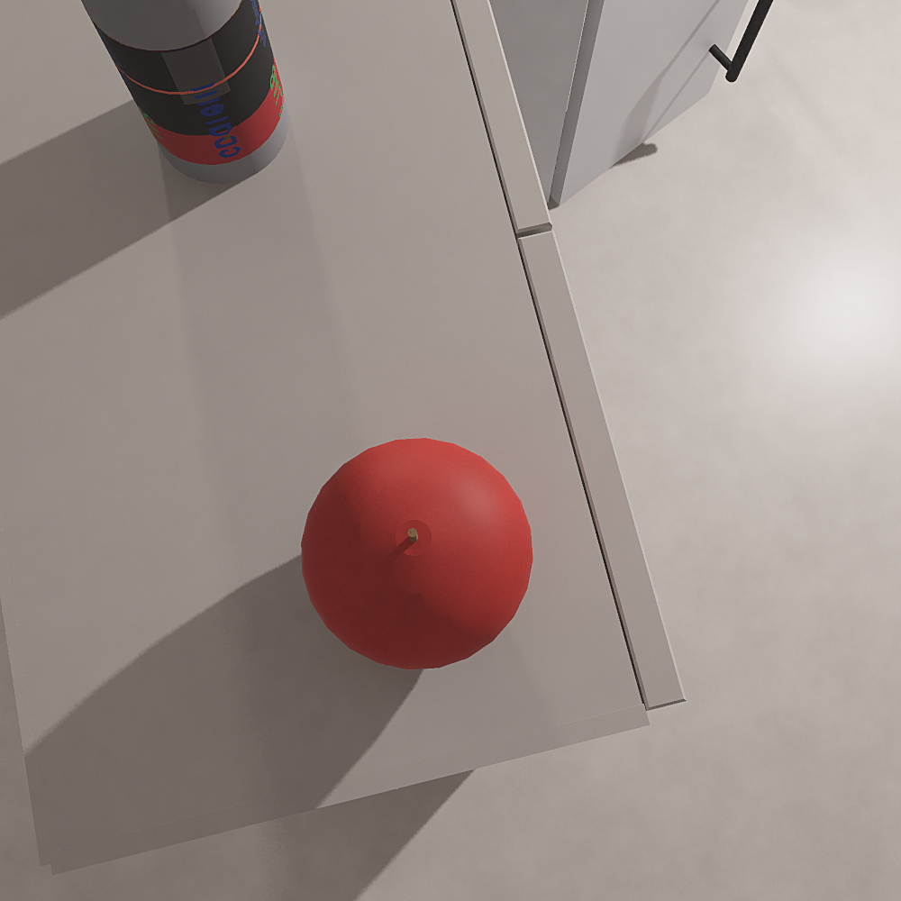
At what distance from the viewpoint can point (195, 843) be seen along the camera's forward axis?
3.061 feet

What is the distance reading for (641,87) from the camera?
94.2 cm

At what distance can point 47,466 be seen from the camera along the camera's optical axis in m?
0.382

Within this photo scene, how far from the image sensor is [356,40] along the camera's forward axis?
0.419 m

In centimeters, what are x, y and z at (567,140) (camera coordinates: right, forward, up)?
(10.2, 94.5, 27.1)

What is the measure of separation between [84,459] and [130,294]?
0.063 metres

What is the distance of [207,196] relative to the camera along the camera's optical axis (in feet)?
1.327

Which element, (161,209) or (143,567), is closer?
(143,567)

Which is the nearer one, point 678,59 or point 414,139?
point 414,139

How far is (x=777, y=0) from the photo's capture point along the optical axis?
1.113 meters

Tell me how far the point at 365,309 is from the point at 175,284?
71 millimetres

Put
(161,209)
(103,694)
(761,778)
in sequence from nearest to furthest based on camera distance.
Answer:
(103,694), (161,209), (761,778)

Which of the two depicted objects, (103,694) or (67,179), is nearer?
(103,694)

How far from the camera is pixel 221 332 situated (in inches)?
15.46

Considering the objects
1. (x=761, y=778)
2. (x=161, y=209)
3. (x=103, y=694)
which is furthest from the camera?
(x=761, y=778)

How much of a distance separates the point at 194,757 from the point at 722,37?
84.5 centimetres

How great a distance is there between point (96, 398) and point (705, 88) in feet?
2.784

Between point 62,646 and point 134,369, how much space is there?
100mm

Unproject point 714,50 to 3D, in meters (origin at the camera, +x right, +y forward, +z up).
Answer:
(0.238, 0.976, 0.361)

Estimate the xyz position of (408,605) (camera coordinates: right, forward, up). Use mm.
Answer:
(-12, 309, -44)

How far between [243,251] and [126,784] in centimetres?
19.1

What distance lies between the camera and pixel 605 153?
1.023m

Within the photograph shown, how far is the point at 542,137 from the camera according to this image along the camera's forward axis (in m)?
0.941
